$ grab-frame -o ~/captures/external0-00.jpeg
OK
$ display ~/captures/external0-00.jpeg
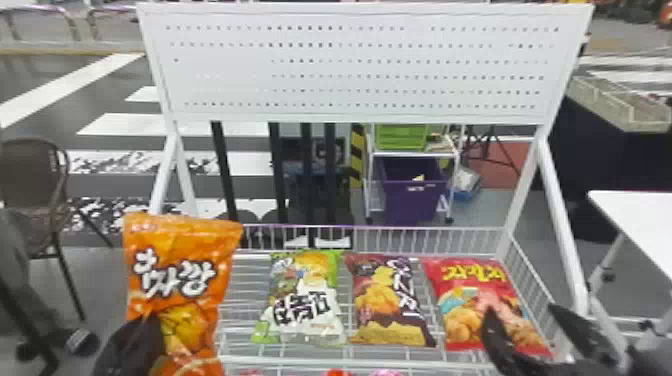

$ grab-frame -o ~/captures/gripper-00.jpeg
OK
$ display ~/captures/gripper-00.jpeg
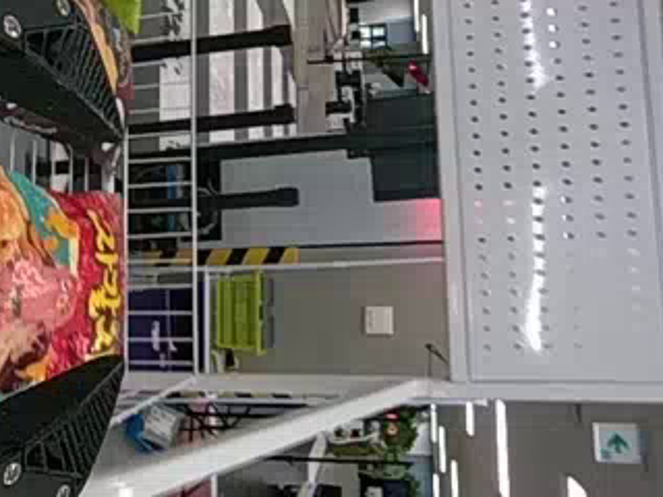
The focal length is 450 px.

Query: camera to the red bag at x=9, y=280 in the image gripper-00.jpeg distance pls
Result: 25.7 cm
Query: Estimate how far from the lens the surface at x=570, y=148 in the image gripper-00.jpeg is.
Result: 41.5 cm
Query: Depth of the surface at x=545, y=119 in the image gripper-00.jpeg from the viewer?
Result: 42.0 cm
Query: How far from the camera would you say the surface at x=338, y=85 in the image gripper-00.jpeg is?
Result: 926.3 cm
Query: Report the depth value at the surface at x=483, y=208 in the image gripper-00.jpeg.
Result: 41.9 cm
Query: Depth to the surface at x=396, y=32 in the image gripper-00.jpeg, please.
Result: 900.9 cm
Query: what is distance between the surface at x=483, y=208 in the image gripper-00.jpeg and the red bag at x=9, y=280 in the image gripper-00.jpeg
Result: 37.4 cm
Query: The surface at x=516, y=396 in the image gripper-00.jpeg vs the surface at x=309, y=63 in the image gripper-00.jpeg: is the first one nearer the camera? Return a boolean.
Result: true
